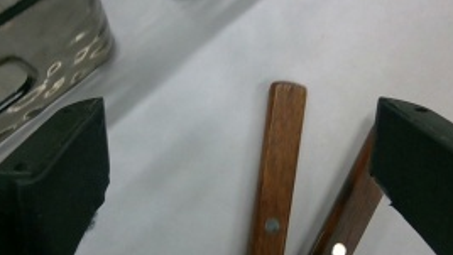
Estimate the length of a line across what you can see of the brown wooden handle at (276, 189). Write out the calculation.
Physical size ≈ 1.5 cm
Edges: (257, 187), (292, 192)
Size in pixels = √((292 − 257)² + (192 − 187)²) = 35 px
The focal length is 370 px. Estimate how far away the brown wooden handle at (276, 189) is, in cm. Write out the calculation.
Depth = focal length × physical size ÷ size in pixels = 370 × 1.5 ÷ 35 = 15.9 cm
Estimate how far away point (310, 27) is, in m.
0.18
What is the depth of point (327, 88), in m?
0.17
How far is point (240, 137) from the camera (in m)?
0.17
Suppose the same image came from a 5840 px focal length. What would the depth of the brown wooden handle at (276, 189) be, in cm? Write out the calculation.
Depth = focal length × physical size ÷ size in pixels = 5840 × 1.5 ÷ 35 = 250.3 cm
